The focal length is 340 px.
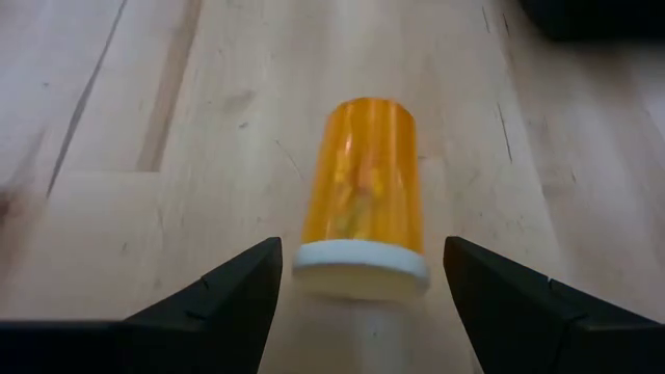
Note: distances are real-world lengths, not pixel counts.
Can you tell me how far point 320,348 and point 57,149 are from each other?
0.14m

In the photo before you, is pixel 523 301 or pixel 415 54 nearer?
pixel 523 301

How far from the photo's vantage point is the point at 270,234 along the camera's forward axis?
0.448 feet

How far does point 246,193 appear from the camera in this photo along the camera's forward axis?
0.14 m

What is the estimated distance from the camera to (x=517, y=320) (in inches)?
2.80

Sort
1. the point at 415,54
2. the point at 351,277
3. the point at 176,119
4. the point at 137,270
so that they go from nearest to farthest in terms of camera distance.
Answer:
1. the point at 351,277
2. the point at 137,270
3. the point at 176,119
4. the point at 415,54

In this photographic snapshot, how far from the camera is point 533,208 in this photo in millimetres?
147

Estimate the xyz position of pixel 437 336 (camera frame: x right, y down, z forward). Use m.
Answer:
(0.038, 0.054, 0.123)

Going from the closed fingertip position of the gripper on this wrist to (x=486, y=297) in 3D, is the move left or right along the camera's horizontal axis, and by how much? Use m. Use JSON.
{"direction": "right", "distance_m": 0.027}

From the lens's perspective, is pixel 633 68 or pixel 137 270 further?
pixel 633 68

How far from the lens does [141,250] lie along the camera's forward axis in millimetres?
131

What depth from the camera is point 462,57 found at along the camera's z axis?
18.5cm

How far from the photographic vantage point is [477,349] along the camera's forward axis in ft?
0.29

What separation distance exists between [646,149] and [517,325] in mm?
156

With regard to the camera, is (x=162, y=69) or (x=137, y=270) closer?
(x=137, y=270)

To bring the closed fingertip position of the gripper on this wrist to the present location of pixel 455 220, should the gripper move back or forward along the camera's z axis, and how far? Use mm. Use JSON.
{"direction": "forward", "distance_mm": 33}

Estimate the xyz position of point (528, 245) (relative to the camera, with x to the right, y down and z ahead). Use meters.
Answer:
(0.081, 0.023, 0.140)

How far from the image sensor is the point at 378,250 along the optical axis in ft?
0.31

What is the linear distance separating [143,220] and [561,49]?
0.773ft

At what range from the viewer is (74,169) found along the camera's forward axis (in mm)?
145

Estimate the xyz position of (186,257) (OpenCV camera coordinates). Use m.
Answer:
(-0.058, 0.026, 0.131)

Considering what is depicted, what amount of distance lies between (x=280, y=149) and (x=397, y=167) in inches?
2.43

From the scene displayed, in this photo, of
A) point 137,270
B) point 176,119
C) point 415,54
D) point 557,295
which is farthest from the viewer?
point 415,54

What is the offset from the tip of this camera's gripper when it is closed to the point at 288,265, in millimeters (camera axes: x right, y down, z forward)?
(-28, 10, 22)

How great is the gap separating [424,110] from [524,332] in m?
0.12

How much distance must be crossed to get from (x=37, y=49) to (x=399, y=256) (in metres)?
0.21

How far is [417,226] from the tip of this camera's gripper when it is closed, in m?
0.02
